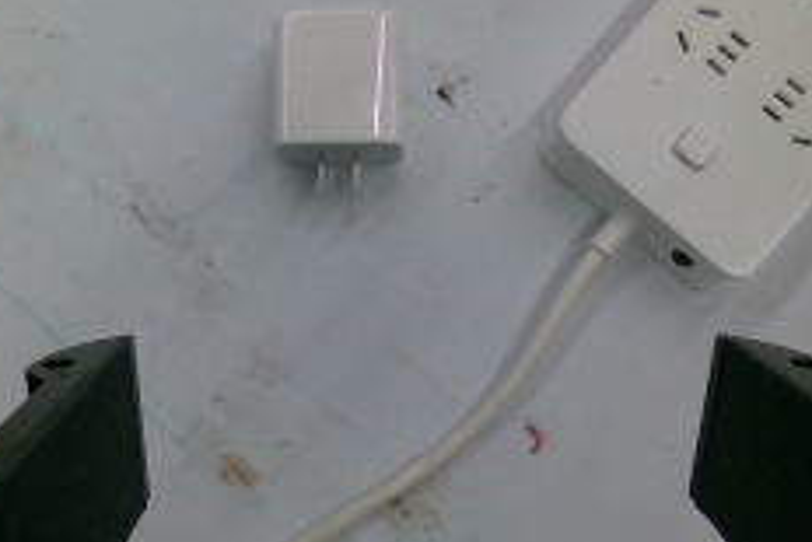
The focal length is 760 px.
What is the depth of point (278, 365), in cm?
28.9
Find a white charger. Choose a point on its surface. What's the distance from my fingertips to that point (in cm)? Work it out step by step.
Where the fingertips would meet: at (418, 424), depth ~ 11.4 cm
White charger: at (334, 43), depth ~ 26.6 cm
Forward = object depth - fingertip depth = 26.6 - 11.4 = 15.2 cm
Right of the fingertips ~ -1.7 cm
Down from the fingertips ~ -12.4 cm
Total distance = sqrt(forward**2 + right**2 + down**2) = sqrt(15.2**2 + (-1.7)**2 + (-12.4)**2) = 19.7 cm
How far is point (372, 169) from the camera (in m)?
0.291
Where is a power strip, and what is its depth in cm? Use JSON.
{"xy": [782, 47], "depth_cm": 26.0}
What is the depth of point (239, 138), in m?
0.292
